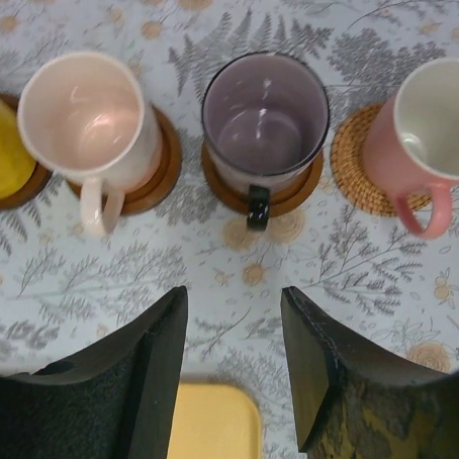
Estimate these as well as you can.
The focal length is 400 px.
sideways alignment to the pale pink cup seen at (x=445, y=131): 16.8 cm right
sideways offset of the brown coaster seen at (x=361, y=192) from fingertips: 11.3 cm right
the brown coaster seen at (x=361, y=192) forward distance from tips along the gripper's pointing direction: 18.5 cm
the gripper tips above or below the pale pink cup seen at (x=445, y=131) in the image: below
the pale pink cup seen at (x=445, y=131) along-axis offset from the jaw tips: 19.3 cm
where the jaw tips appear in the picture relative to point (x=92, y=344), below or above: above
